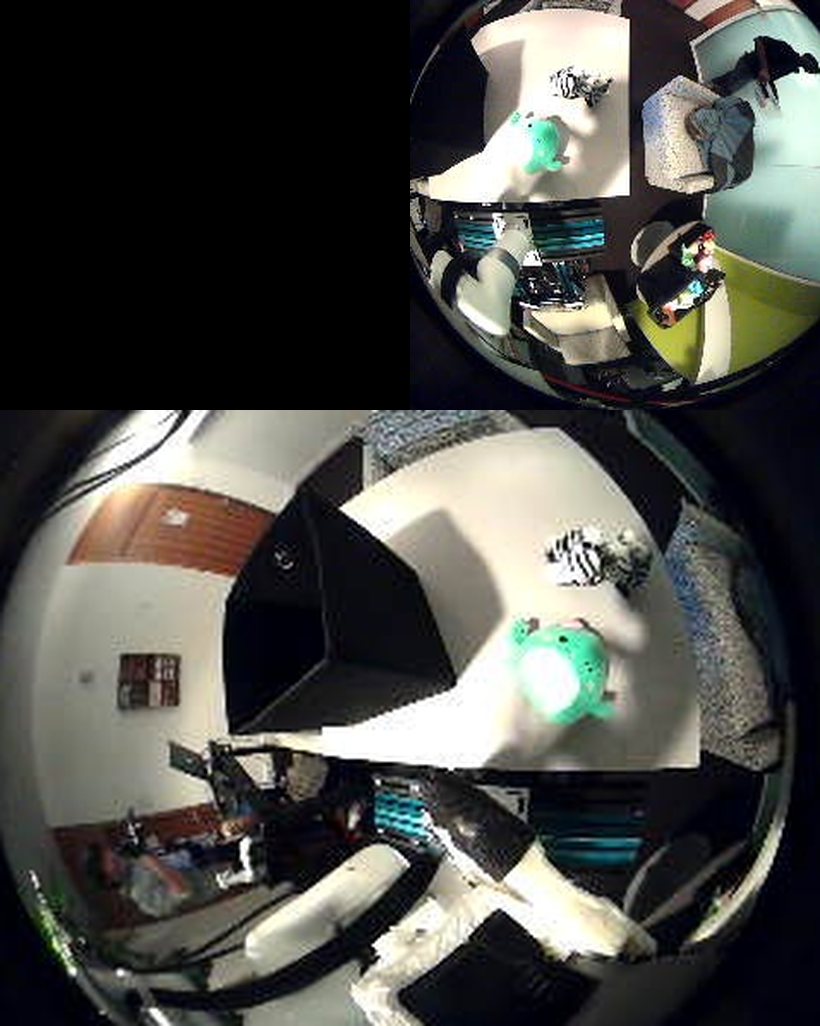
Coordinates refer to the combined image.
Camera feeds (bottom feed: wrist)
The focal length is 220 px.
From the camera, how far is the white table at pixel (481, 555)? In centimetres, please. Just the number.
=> 34.6
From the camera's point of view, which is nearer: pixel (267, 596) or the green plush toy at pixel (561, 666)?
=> green plush toy at pixel (561, 666)
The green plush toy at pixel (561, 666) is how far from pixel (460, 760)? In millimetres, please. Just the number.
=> 227
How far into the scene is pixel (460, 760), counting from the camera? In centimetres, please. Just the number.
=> 38.8
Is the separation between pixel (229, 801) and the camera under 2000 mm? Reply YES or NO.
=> YES
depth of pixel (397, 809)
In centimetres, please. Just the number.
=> 52.4
